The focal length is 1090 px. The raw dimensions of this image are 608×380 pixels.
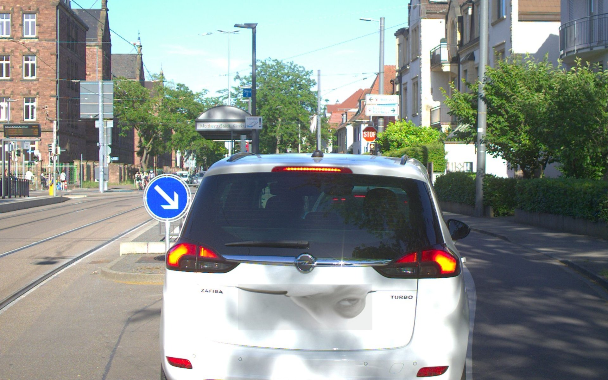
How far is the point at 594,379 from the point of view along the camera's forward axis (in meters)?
8.36

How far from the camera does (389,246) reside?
5847 millimetres

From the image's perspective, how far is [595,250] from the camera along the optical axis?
21.1m

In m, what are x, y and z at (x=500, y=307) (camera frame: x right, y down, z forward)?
(2.32, 1.41, 12.68)

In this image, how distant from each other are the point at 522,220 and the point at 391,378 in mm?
26540

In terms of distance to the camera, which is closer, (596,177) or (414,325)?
(414,325)

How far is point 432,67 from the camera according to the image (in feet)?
219

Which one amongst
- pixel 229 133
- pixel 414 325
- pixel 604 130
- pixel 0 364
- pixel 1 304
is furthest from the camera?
pixel 229 133

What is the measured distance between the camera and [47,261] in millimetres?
18077

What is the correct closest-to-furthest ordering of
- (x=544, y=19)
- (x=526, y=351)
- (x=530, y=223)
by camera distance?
(x=526, y=351) → (x=530, y=223) → (x=544, y=19)

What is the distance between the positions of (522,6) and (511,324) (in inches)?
1582

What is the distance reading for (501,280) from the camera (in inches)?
622

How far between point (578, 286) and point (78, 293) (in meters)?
6.84

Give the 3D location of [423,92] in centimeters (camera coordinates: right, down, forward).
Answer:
(789, -603, 7017)

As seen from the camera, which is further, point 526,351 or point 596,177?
point 596,177

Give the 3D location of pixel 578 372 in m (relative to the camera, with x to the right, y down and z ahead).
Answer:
(2.21, 1.48, 8.68)

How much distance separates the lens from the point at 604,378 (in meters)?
8.52

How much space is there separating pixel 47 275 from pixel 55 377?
8055 mm

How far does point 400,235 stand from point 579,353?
446cm

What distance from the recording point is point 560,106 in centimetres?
2981

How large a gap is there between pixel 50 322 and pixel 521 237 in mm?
16173

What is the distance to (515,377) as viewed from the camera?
27.4 feet

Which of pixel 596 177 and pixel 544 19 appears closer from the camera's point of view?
pixel 596 177
